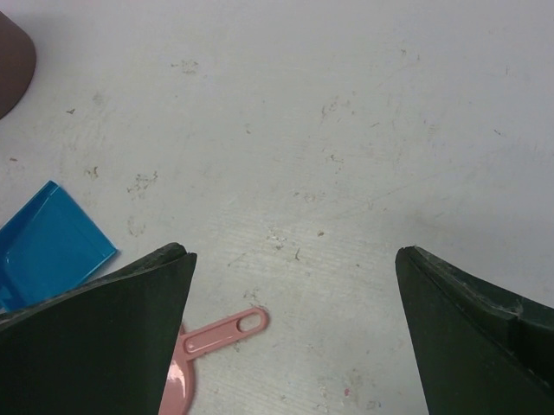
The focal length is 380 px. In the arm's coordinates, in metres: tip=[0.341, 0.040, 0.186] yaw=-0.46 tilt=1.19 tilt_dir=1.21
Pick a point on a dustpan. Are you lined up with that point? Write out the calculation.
Dustpan: at (49, 248)
Spot straight below the gripper: (348, 290)
Gap right in the image ≈ -0.321 m
Gap up in the image ≈ 0.051 m
Image right, in the arm's axes = (cos(yaw), sin(yaw)) = (cos(-0.46), sin(-0.46)) = (0.896, -0.444)
Image up, in the arm's axes = (-sin(yaw), cos(yaw)) = (0.444, 0.896)
Move = gap right × image right + gap up × image up = -0.321 × (0.896, -0.444) + 0.051 × (0.444, 0.896) = (-0.265, 0.188) m
New position = tip + move = (0.341, 0.040) + (-0.265, 0.188) = (0.076, 0.228) m
Length of the move = √((-0.265)² + 0.188²) = 0.325 m
Lined up (within 0.02 m)? 0.325 ≥ 0.02, so no
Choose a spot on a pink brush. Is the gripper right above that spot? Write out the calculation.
Pink brush: at (215, 336)
Spot straight below the gripper: (348, 290)
Gap right in the image ≈ -0.120 m
Gap up in the image ≈ -0.038 m
Image right, in the arm's axes = (cos(yaw), sin(yaw)) = (cos(-0.46), sin(-0.46)) = (0.896, -0.444)
Image up, in the arm's axes = (-sin(yaw), cos(yaw)) = (0.444, 0.896)
Move = gap right × image right + gap up × image up = -0.120 × (0.896, -0.444) + (-0.038) × (0.444, 0.896) = (-0.124, 0.019) m
New position = tip + move = (0.341, 0.040) + (-0.124, 0.019) = (0.217, 0.059) m
Length of the move = √((-0.124)² + 0.019²) = 0.125 m
Lined up (within 0.02 m)? 0.125 ≥ 0.02, so no
